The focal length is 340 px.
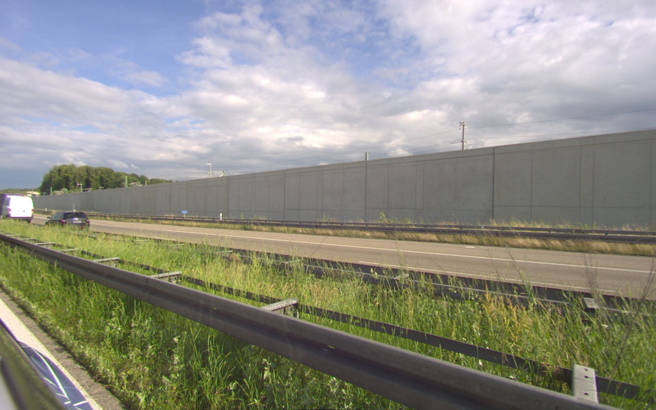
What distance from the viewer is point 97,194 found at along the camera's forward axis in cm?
7223

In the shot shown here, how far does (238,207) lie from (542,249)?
32114 mm

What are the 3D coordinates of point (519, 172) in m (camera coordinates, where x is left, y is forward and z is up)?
(-12.41, 21.48, 1.94)

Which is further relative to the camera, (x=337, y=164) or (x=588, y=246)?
(x=337, y=164)

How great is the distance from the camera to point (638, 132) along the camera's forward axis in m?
18.0

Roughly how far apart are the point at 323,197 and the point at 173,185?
29416 mm

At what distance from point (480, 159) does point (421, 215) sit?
558cm

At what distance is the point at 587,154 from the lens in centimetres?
1928

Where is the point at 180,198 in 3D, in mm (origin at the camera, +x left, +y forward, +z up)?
(20599, 49349, 779)

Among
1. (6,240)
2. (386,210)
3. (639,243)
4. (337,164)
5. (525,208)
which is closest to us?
(6,240)

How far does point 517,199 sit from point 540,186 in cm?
142

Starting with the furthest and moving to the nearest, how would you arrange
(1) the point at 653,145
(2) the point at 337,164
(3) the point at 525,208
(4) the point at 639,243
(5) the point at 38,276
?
(2) the point at 337,164 → (3) the point at 525,208 → (1) the point at 653,145 → (4) the point at 639,243 → (5) the point at 38,276

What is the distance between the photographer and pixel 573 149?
19690mm

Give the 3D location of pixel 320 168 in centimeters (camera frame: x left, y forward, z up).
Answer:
(20, 3206, 320)

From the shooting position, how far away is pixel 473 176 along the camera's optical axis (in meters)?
23.3

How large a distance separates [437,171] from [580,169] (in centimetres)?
836

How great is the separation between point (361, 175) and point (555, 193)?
1383cm

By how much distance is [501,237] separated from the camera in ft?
54.4

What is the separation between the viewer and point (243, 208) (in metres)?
39.8

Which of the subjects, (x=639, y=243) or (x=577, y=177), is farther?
(x=577, y=177)

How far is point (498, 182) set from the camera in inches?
875

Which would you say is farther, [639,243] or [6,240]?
[639,243]

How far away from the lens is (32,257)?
6838 mm
